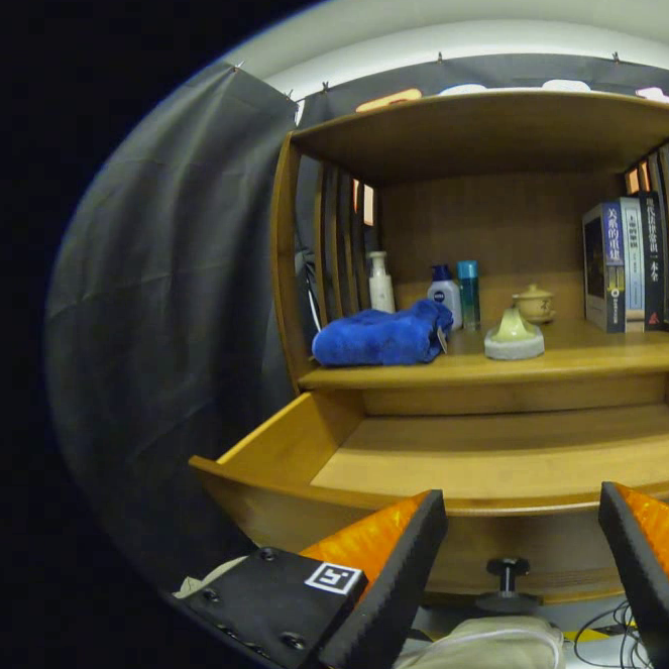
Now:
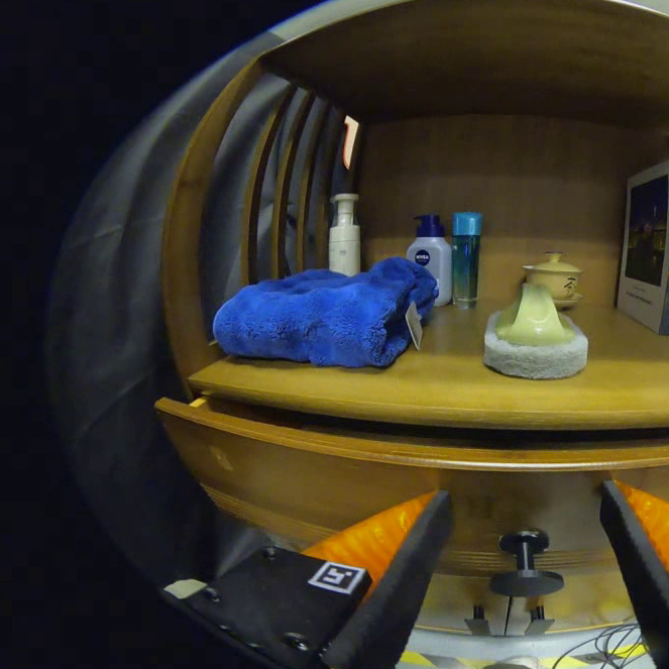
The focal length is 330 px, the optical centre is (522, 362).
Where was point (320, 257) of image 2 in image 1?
[365, 300]
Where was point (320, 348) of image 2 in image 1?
[390, 354]
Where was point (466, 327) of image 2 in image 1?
[474, 340]
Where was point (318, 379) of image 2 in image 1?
[387, 372]
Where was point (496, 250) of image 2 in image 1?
[492, 285]
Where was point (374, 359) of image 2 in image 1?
[424, 357]
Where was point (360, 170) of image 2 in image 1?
[381, 227]
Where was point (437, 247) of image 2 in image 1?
[448, 288]
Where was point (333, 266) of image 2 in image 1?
[376, 306]
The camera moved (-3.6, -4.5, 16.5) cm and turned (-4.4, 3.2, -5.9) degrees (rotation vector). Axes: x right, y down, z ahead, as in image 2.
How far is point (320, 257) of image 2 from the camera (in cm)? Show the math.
Match in image 1: (365, 300)
Lens distortion: too large to triangulate
Estimated depth: about 34.2 cm
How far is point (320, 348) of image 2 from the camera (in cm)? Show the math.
Match in image 1: (390, 354)
Lens distortion: too large to triangulate
Estimated depth: about 18.9 cm
